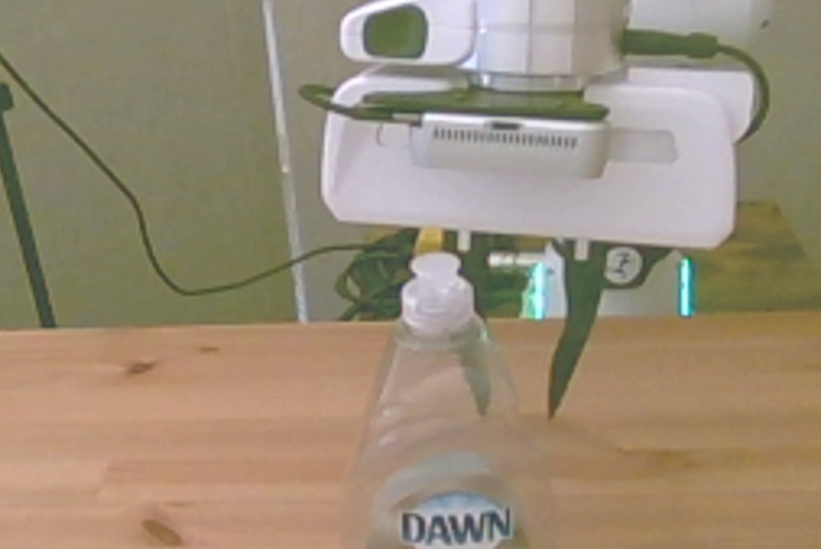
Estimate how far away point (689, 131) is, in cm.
57.9
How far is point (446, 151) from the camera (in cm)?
60.9
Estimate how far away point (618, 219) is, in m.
0.602
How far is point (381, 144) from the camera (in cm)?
61.6
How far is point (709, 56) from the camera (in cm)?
57.9
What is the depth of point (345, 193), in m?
0.629
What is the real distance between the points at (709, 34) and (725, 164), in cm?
5.8
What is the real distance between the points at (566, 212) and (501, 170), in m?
0.037
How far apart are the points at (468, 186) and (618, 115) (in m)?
0.078
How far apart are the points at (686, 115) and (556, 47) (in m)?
0.068
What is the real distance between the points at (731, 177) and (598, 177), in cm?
6.1
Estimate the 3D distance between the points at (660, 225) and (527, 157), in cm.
7.0
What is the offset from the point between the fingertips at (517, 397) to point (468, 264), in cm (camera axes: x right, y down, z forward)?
-2.7, -6.6, -3.3
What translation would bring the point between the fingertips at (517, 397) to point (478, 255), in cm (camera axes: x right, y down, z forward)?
-2.2, -7.0, -3.6
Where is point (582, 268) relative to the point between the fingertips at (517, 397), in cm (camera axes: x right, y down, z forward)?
2.8, -6.3, -4.6
